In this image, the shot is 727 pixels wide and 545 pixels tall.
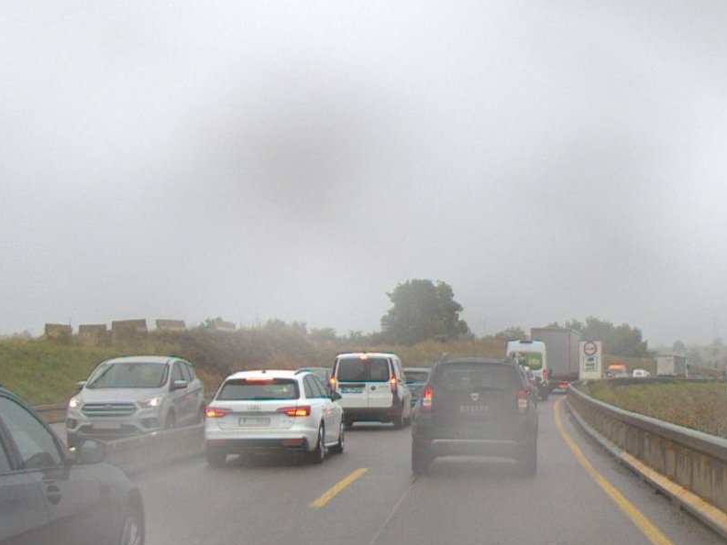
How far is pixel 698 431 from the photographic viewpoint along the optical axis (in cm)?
1398

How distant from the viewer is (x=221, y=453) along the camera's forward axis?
22.1 metres

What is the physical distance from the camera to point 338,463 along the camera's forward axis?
2279 centimetres

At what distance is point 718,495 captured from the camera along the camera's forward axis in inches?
543

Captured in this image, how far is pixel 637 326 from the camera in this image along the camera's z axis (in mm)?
14195

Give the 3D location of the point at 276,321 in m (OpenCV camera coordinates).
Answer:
(-1.28, 0.69, 22.26)

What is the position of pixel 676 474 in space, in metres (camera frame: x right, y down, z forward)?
(3.58, 2.21, 16.64)

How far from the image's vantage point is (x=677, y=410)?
553 inches

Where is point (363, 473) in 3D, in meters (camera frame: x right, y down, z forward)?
(0.01, 2.71, 20.94)

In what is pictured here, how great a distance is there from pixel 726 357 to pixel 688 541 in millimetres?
1727

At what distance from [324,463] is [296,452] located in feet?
1.46

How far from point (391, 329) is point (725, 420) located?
284 inches

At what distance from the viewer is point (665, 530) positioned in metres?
13.9

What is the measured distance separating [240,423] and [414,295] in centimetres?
352

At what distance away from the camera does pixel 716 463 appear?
1389 cm

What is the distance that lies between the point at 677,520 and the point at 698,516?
0.20 metres

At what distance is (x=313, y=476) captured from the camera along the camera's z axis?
66.2 ft
